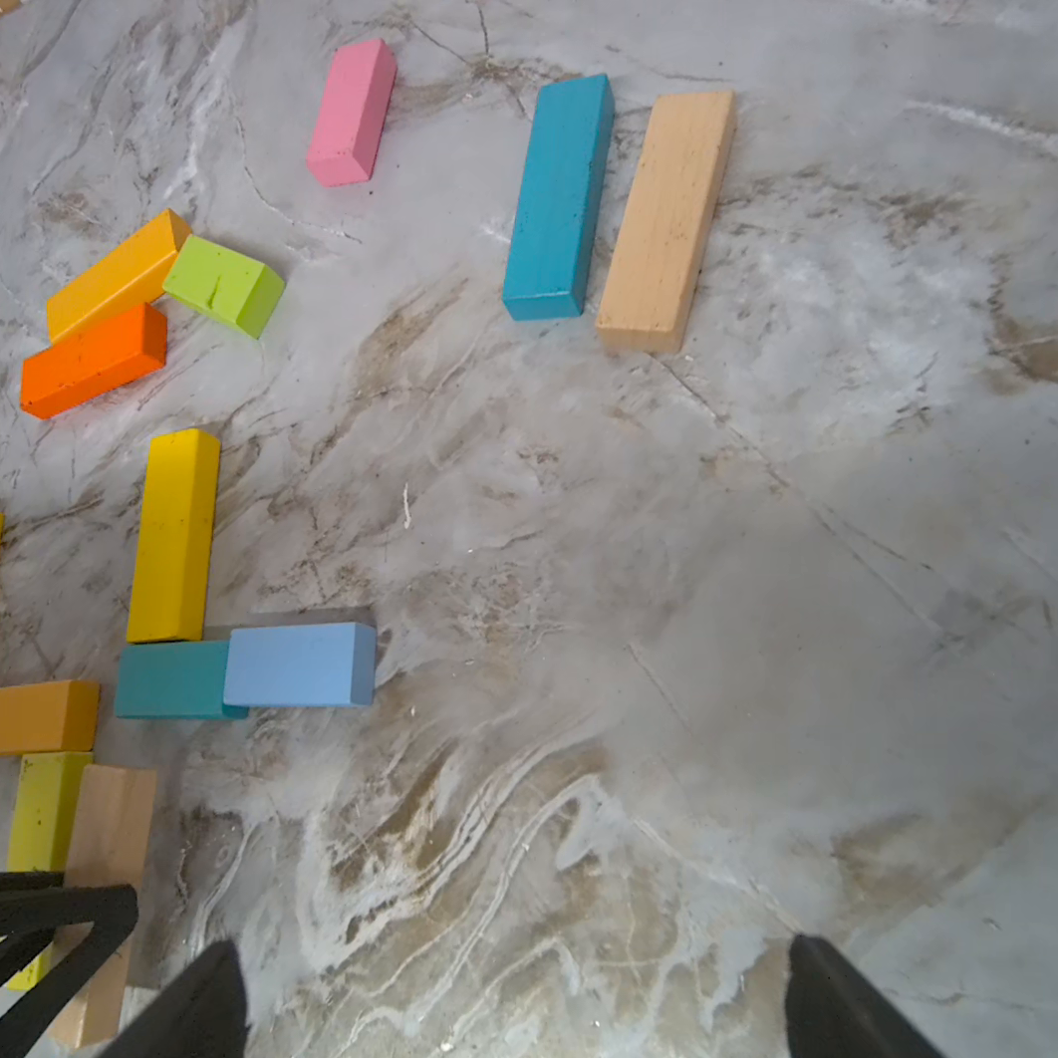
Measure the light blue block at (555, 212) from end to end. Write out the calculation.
Physical size ≈ 9.4 cm
Edge pixels: (540, 318), (576, 80)
Size in pixels = sqrt((576 - 540)^2 + (318 - 80)^2) = 241 px
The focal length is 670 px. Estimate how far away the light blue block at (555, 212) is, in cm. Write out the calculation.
Distance = focal length * physical size / size in pixels = 670 * 9.4 / 241 = 26.1 cm
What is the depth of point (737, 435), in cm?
22.8
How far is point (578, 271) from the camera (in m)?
0.251
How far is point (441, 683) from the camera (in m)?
0.247
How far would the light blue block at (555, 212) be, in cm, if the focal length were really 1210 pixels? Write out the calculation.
Distance = focal length * physical size / size in pixels = 1210 * 9.4 / 241 = 47.2 cm
